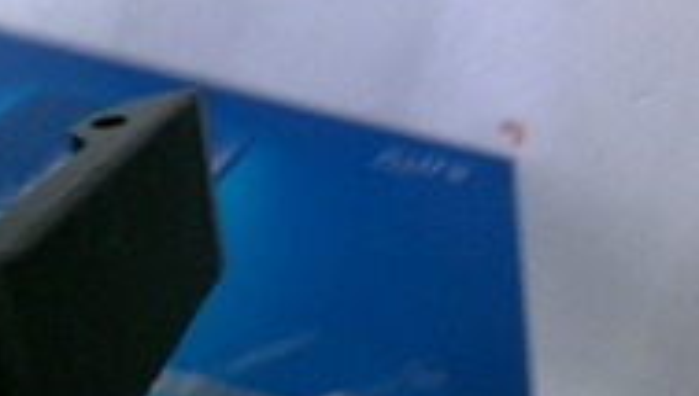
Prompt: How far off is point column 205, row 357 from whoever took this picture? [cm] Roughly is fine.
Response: 18 cm

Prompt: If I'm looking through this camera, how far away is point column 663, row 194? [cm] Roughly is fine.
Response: 31 cm

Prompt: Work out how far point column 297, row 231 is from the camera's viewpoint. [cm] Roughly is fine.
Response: 23 cm

